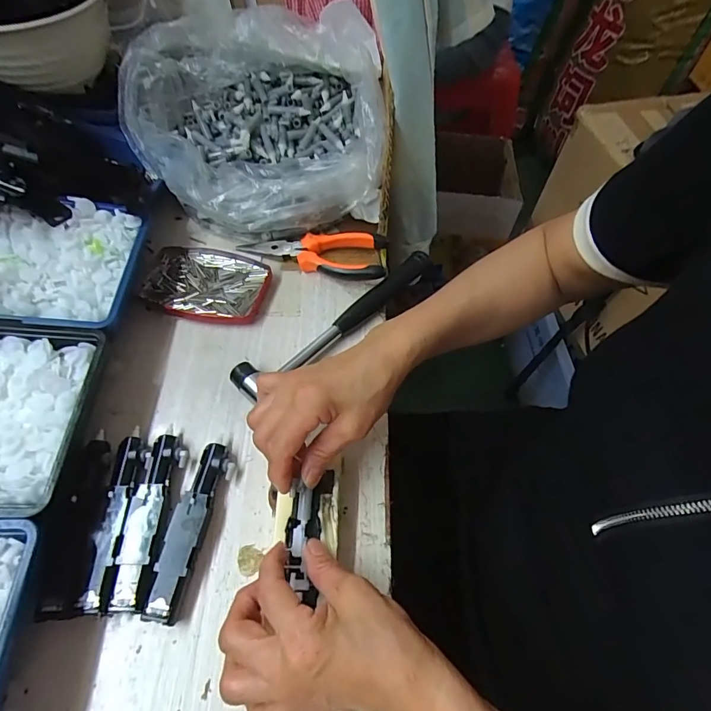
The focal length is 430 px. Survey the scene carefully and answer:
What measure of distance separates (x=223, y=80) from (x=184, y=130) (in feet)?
0.24

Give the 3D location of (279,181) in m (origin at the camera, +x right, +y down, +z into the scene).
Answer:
(-0.074, -0.169, 0.418)

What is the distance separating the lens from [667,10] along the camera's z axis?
1095 mm

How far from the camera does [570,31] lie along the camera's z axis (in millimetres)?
1306

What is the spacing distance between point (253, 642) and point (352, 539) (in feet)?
0.34

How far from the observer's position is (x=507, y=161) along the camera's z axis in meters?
1.02

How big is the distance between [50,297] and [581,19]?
1.63 metres

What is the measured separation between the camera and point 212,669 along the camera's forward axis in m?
0.27

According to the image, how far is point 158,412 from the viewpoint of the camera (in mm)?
367

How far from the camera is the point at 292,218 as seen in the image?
0.43 metres

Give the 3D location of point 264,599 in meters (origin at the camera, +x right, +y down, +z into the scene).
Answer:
(-0.050, 0.133, 0.233)

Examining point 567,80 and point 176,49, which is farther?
point 567,80

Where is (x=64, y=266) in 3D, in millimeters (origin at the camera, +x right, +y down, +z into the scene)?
(-256, -79, 377)

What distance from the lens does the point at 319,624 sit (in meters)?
0.22

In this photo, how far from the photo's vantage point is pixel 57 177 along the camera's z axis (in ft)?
1.33

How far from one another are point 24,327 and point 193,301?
0.446ft

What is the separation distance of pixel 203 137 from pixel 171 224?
4.16 inches

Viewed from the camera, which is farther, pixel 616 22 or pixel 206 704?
pixel 616 22

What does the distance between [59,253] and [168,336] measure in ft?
0.38

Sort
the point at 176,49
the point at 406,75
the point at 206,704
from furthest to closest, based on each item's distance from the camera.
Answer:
1. the point at 176,49
2. the point at 406,75
3. the point at 206,704

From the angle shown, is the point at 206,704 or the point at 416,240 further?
the point at 416,240

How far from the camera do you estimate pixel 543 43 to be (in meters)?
1.33

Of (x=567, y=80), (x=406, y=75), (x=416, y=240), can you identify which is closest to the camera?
(x=406, y=75)
